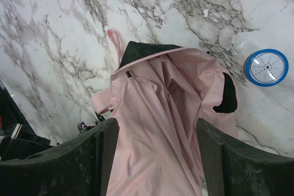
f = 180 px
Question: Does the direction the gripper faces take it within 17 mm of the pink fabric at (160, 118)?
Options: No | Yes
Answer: Yes

